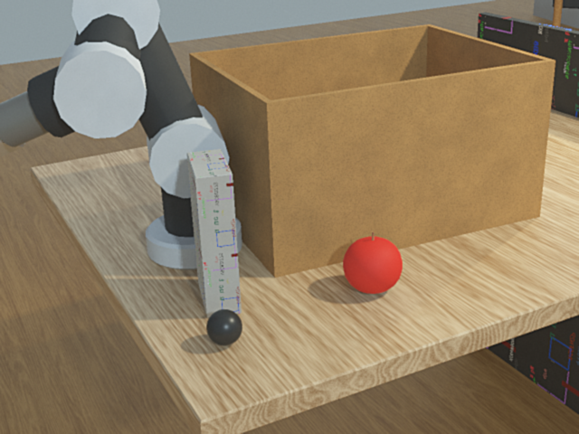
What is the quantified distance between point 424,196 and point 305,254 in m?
0.175

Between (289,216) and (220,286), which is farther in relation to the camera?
(289,216)

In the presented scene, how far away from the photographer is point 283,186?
94.9 cm

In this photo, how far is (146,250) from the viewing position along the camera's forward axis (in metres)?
1.072

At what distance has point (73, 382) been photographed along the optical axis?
1891mm

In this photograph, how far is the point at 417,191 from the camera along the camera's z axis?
1.029 metres

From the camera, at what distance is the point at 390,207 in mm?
1021

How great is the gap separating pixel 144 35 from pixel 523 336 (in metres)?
1.251

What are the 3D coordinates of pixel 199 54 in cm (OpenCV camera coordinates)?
(-12.8, -23.1, 115.4)

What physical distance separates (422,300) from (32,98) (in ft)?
1.602

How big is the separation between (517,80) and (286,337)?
452mm

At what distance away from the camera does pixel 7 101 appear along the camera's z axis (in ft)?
2.957

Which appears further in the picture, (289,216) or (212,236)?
(289,216)

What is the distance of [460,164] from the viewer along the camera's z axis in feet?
3.413

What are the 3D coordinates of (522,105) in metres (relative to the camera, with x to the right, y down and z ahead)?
(0.301, -0.144, 1.046)

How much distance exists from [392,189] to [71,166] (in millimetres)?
629

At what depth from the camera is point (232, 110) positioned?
1.023 meters

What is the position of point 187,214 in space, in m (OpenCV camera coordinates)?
(-0.127, -0.003, 1.010)

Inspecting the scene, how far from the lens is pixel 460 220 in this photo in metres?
1.074

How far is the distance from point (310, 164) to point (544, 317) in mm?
319
